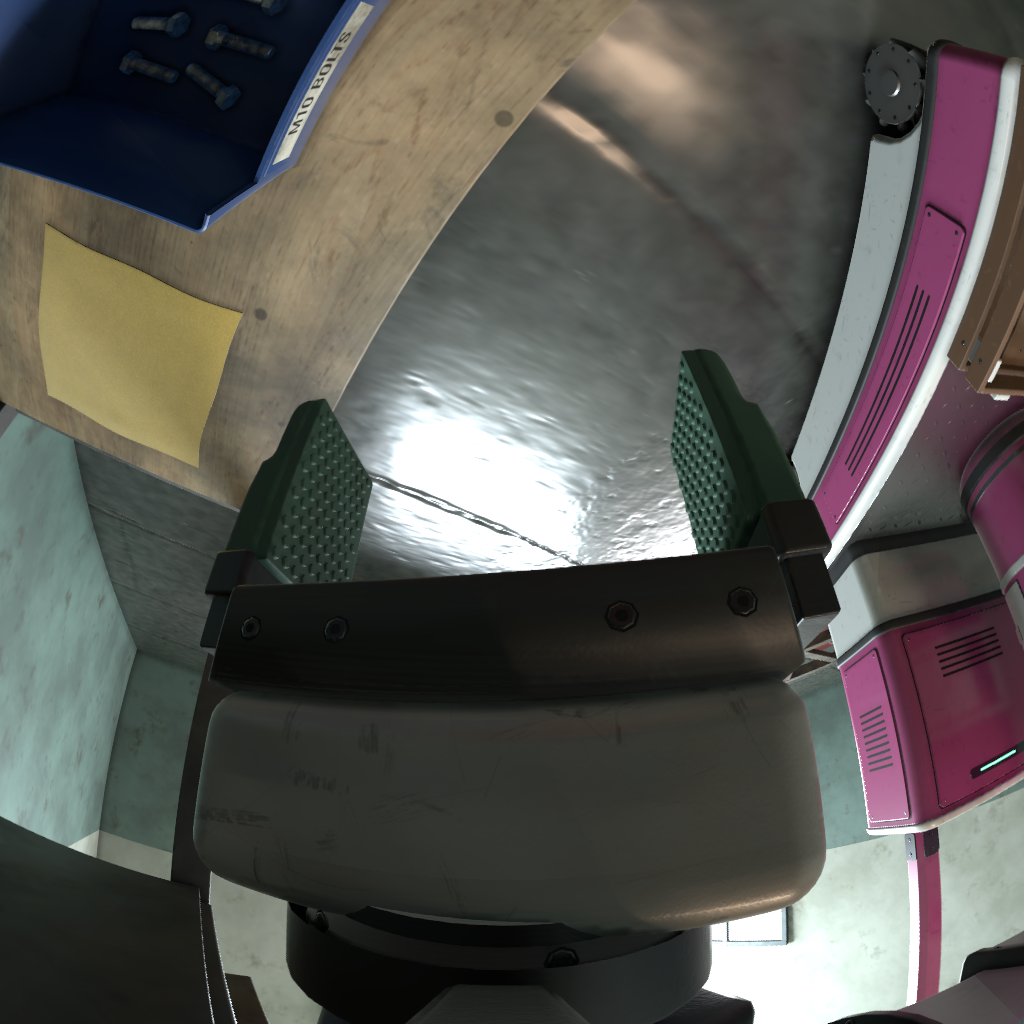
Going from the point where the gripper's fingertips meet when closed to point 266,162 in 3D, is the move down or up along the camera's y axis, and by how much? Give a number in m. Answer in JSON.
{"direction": "up", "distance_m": 0.164}

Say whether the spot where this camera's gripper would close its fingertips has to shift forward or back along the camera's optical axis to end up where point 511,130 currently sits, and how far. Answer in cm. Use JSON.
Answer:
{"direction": "forward", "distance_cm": 9.7}

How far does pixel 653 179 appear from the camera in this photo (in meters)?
0.44

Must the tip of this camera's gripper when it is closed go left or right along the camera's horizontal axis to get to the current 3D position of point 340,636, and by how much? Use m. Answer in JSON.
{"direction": "left", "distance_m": 0.025}

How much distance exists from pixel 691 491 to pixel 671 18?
1.789ft

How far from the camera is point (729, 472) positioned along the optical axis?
0.277ft

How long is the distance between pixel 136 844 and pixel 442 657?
9.743 feet

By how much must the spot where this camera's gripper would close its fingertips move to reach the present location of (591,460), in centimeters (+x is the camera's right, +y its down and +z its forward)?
(14.4, -6.7, 70.0)

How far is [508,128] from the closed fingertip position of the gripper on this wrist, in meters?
0.23

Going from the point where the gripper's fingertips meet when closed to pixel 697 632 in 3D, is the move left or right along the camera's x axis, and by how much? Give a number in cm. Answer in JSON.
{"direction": "right", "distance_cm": 2.7}

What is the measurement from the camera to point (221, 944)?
1388mm

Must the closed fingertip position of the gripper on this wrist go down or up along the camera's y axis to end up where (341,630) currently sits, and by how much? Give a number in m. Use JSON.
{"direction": "down", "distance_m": 0.044}

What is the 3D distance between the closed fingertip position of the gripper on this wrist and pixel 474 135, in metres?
0.23

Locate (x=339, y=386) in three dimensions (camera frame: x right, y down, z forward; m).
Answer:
(-0.156, -0.113, 0.394)

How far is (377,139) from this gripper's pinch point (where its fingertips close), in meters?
0.25

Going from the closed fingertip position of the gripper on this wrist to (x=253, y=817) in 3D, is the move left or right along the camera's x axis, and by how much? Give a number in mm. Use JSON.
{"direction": "left", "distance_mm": 35}

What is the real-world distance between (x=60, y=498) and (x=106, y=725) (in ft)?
5.26

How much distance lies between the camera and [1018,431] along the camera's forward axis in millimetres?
334

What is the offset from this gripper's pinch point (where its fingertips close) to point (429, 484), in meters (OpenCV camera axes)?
(-0.156, -0.027, 0.755)

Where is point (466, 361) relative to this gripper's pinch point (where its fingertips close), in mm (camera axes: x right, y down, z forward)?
(-65, -195, 531)
